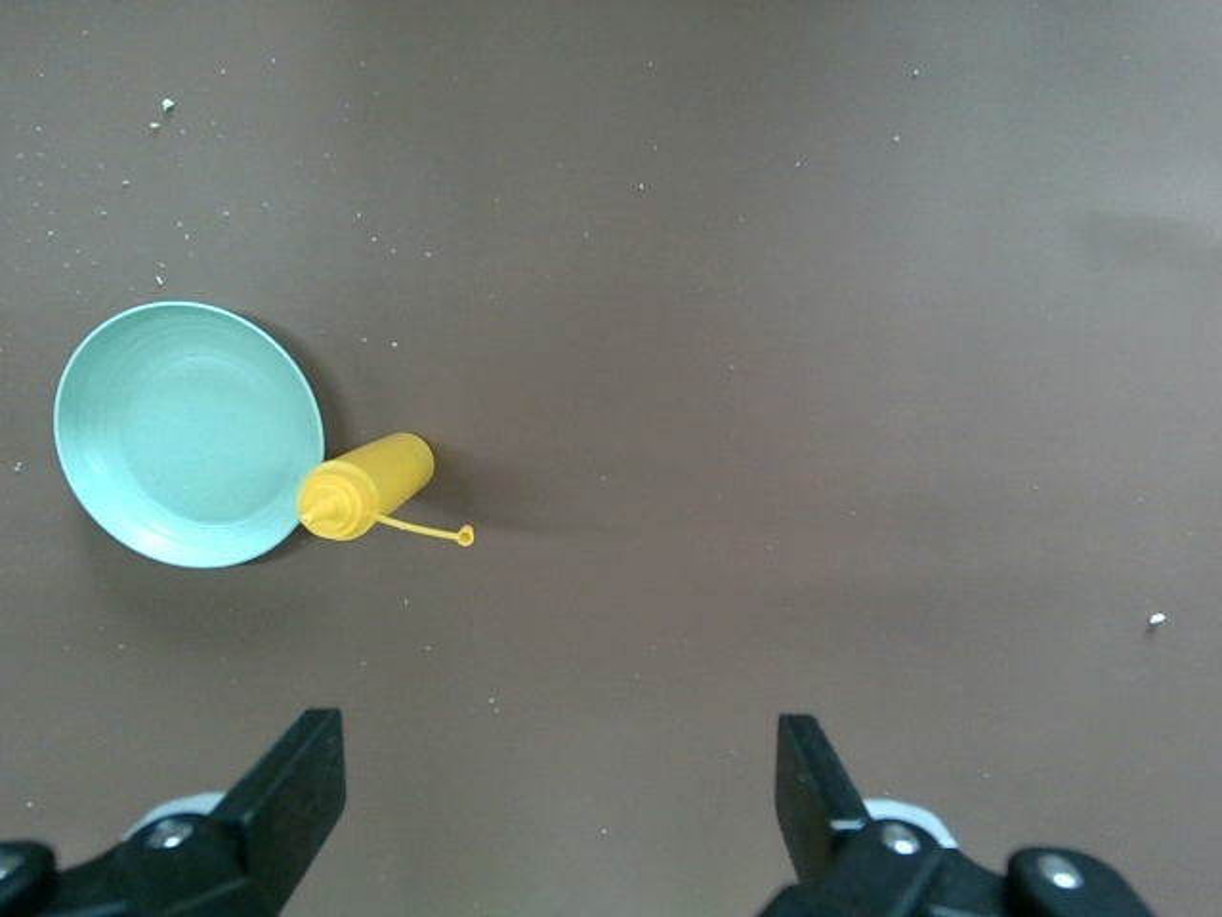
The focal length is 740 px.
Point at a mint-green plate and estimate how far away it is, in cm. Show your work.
Pixel: (188, 425)
Edge pixels: (139, 551), (232, 314)
Size in the image = √((232 − 139)² + (551 − 314)²) = 255 px
Real size ≈ 19.5 cm
Distance = focal length × real size ÷ size in the image = 740 × 19.5 ÷ 255 = 56.6 cm
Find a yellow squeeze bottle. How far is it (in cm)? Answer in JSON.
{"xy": [354, 491], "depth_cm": 41.9}
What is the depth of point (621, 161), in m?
0.53
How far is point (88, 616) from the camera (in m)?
0.59
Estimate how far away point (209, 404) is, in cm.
55.4
